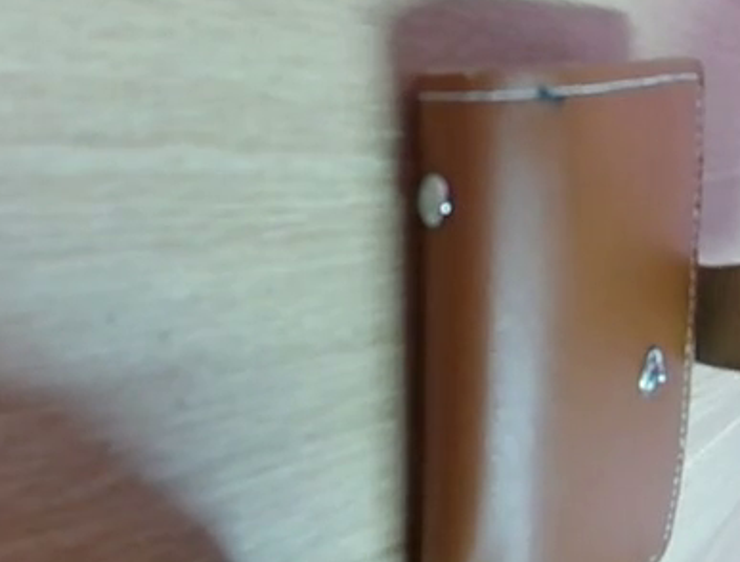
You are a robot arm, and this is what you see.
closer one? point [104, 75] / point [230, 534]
point [104, 75]
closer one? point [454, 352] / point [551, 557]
point [454, 352]
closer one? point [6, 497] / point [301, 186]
point [6, 497]
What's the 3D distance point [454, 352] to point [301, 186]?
They're about 0.029 metres apart.
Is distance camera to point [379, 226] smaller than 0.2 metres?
yes
